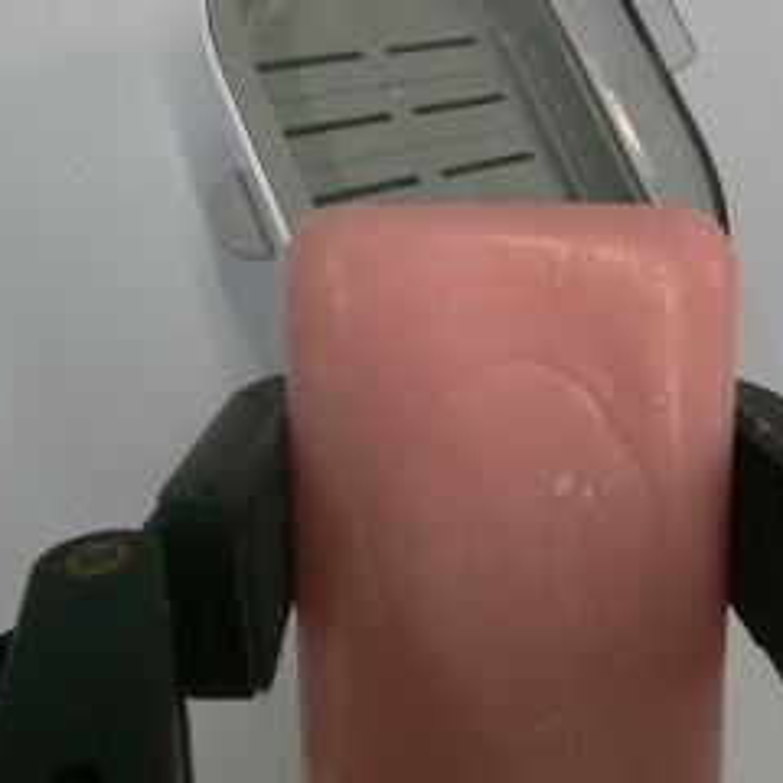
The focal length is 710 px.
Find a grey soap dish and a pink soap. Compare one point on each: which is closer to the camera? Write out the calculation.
Grey soap dish: at (406, 102), depth ≈ 16.3 cm
Pink soap: at (507, 376), depth ≈ 7.8 cm
Compare the depths: 7.8 < 16.3
Closer to the camera: pink soap
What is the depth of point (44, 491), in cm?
16.9
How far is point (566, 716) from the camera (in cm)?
8.0
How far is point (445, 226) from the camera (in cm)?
7.9
